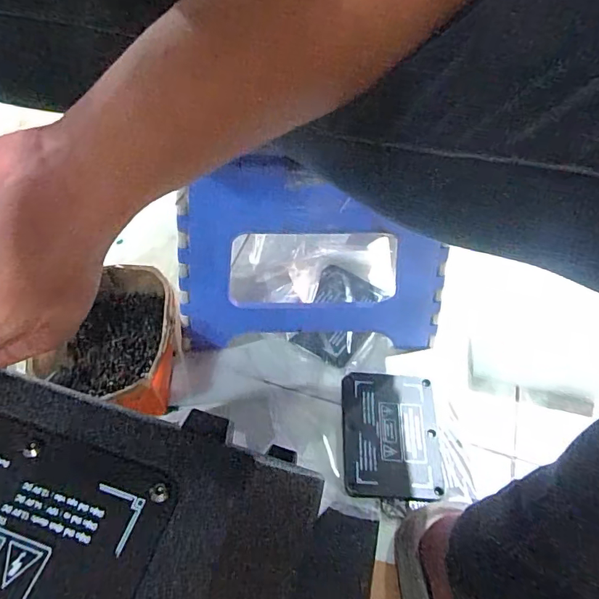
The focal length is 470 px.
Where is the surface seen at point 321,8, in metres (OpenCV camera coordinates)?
(0.008, -0.108, 0.176)

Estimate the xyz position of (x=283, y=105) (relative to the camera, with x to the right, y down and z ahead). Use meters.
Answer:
(-0.007, -0.082, 0.199)

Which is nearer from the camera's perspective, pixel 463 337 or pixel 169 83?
pixel 169 83

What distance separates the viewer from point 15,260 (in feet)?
0.600

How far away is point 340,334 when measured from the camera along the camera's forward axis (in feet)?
1.981

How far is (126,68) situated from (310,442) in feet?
1.413

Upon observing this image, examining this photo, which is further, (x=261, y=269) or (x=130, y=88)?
(x=261, y=269)

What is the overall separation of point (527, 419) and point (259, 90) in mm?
514

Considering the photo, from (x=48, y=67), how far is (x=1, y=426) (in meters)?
0.226

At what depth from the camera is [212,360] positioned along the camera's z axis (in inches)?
22.96

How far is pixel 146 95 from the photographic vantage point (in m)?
0.191

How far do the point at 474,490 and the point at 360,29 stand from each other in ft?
1.538

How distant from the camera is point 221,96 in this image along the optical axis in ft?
0.627

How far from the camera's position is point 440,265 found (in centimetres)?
50.4

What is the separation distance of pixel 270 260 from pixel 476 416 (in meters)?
0.342

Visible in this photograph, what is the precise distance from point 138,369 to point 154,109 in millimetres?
426

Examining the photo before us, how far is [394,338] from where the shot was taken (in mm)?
606

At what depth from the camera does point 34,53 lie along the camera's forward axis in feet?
0.978

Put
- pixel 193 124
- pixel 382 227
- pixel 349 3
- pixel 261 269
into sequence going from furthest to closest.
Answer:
1. pixel 261 269
2. pixel 382 227
3. pixel 193 124
4. pixel 349 3

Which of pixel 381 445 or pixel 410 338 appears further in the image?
pixel 410 338

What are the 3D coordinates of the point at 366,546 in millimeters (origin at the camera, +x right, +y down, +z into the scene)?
(65, 242, 465)

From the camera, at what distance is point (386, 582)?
17.83 inches

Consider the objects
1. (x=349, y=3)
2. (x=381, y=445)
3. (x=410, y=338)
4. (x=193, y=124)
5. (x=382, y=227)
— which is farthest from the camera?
(x=410, y=338)
